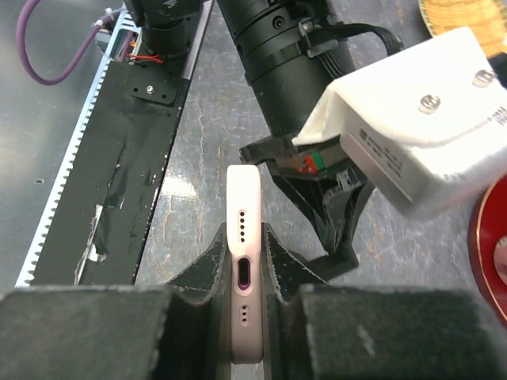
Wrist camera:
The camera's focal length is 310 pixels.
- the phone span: 6.5 centimetres
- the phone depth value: 10.2 centimetres
